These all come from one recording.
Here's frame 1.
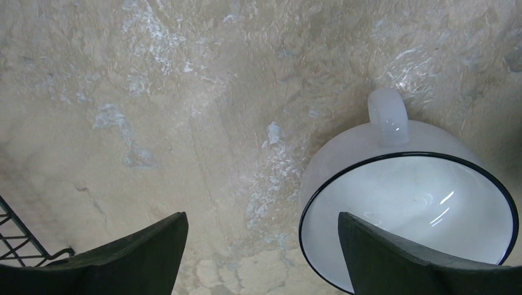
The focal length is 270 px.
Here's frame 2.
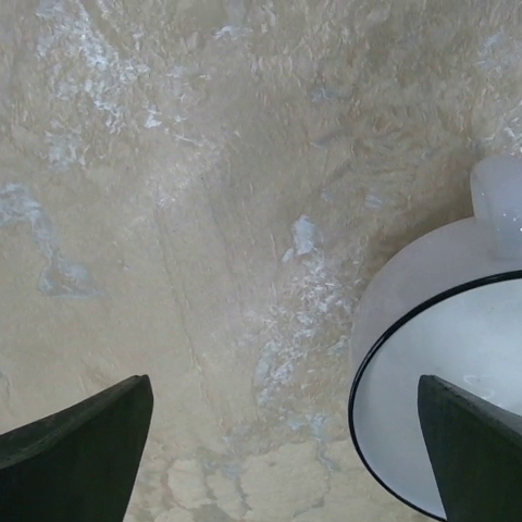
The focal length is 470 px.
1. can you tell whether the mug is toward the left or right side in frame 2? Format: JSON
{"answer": "right"}
